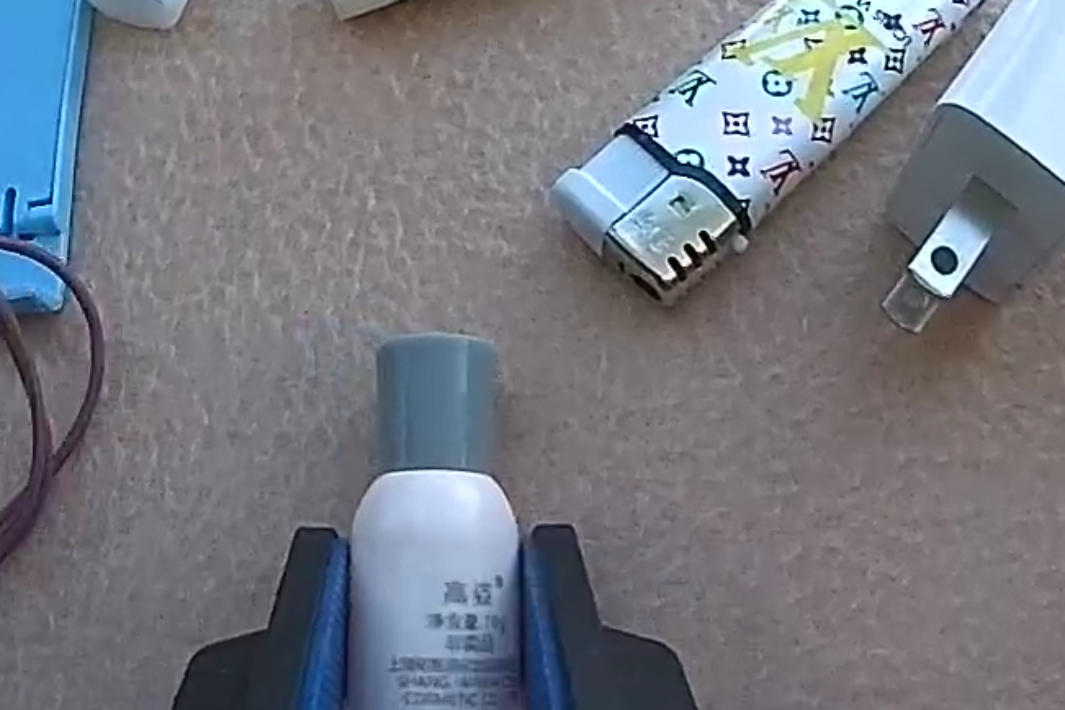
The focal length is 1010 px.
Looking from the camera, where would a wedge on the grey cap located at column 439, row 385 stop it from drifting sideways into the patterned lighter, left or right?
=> right
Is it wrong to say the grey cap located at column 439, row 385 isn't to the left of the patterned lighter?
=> yes
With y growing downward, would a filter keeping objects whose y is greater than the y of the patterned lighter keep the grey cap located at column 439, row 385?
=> yes
